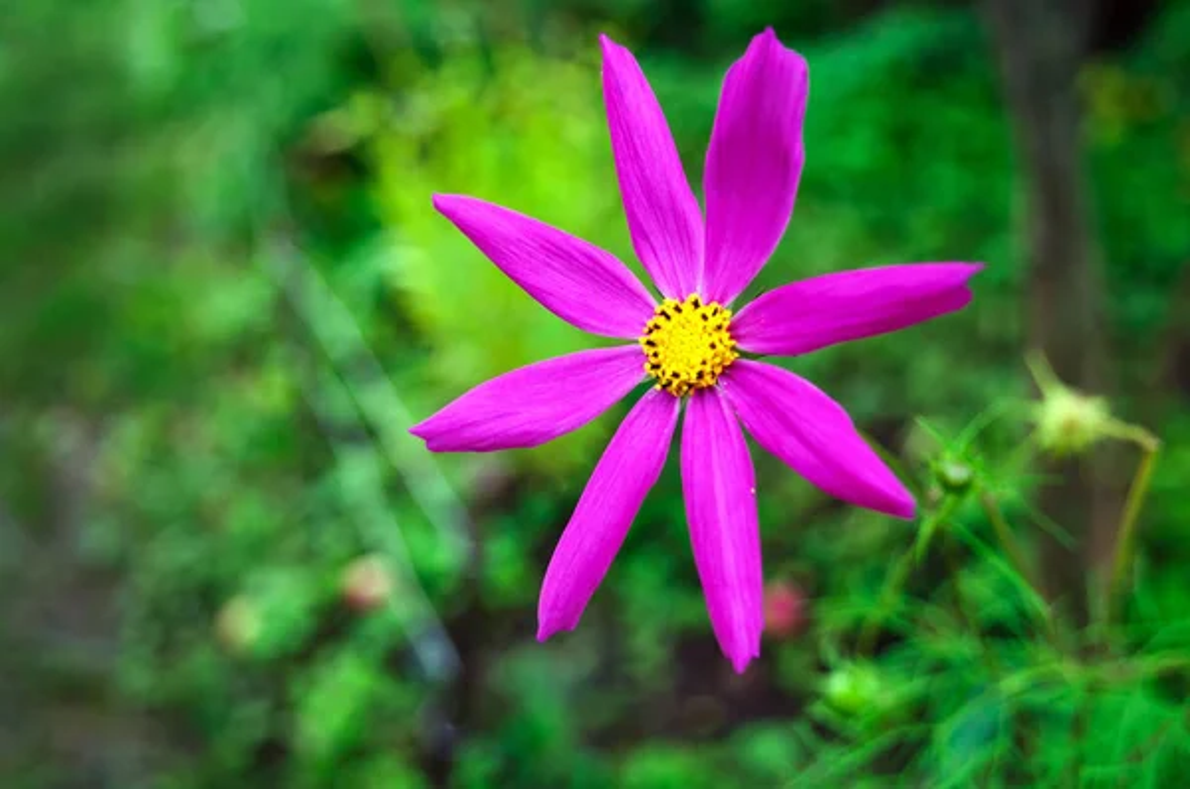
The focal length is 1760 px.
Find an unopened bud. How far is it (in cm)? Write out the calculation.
Pixel: (1066, 413)
Edges: (1028, 357), (1089, 447)
Size in the image = sqrt((1089 - 1028)^2 + (447 - 357)^2) = 109 px
Actual size: about 1.5 cm
Distance from the camera = focal length * actual size / size in the image = 1760 * 1.5 / 109 = 24.2 cm
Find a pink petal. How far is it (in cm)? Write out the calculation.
Pixel: (722, 524)
Edges: (705, 391), (742, 671)
Size in the image = sqrt((742 - 705)^2 + (671 - 391)^2) = 282 px
Actual size: about 3.4 cm
Distance from the camera = focal length * actual size / size in the image = 1760 * 3.4 / 282 = 21.2 cm
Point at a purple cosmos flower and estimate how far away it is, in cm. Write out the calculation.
Pixel: (691, 339)
Edges: (726, 655), (756, 36)
Size in the image = sqrt((756 - 726)^2 + (655 - 36)^2) = 620 px
Actual size: about 7.5 cm
Distance from the camera = focal length * actual size / size in the image = 1760 * 7.5 / 620 = 21.3 cm
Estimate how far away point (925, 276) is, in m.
0.20
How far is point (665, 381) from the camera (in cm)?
22.9
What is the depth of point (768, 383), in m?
0.22
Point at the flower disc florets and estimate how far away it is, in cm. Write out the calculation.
Pixel: (689, 343)
Edges: (663, 387), (713, 302)
Size in the image = sqrt((713 - 663)^2 + (387 - 302)^2) = 99 px
Actual size: about 1.3 cm
Distance from the camera = focal length * actual size / size in the image = 1760 * 1.3 / 99 = 23.1 cm
